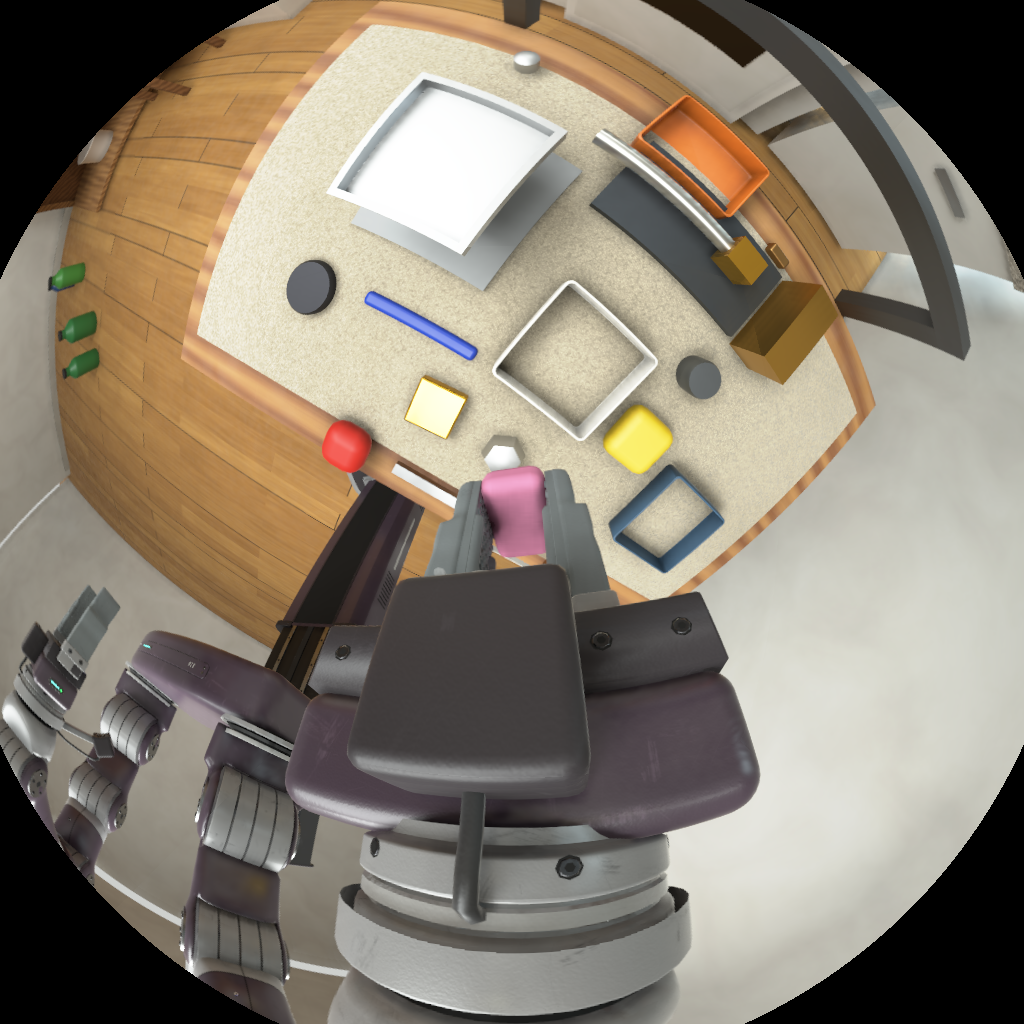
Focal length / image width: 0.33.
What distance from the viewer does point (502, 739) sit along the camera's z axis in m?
0.033

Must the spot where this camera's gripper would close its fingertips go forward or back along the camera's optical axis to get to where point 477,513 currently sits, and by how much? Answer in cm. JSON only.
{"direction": "back", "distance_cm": 2.5}

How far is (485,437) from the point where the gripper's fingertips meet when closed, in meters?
0.269

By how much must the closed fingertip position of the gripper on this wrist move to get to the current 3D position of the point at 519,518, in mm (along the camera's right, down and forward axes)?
(1, 8, -10)

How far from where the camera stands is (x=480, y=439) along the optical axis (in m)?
0.412

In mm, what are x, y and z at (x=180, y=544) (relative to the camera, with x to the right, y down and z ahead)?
(-2680, 263, 1796)

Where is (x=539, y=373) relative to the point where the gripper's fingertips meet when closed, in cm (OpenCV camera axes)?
(2.8, -15.2, 20.4)

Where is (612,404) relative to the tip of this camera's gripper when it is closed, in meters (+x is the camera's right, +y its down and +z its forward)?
(0.109, -0.114, 0.195)

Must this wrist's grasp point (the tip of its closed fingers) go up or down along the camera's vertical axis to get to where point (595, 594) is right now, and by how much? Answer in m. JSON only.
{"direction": "down", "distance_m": 0.027}

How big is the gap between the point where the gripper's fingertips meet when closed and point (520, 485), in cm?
2.0

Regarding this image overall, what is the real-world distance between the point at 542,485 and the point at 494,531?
0.032 m

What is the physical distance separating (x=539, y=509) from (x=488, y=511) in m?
0.022

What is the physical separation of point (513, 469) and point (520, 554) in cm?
4.2

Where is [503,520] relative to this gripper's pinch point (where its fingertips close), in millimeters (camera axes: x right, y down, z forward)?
(-6, 9, -10)

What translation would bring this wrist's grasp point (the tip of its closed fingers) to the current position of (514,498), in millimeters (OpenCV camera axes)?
(-2, 0, -16)

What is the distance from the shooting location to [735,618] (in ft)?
3.074

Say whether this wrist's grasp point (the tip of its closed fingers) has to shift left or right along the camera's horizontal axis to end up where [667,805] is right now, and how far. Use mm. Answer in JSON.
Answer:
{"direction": "right", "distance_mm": 22}

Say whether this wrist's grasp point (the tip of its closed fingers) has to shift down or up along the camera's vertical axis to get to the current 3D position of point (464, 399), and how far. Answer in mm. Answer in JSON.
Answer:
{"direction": "up", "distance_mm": 122}

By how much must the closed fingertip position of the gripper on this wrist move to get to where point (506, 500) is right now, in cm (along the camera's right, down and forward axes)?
(-0.5, 0.1, -1.6)

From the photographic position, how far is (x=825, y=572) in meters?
0.705
